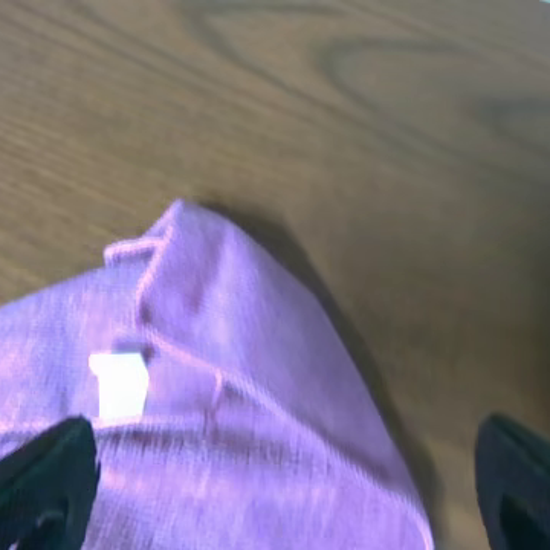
(1) Are the gripper fingertips closer than 0.2 m to the cloth near <254, 465>? Return a boolean.
Solution: True
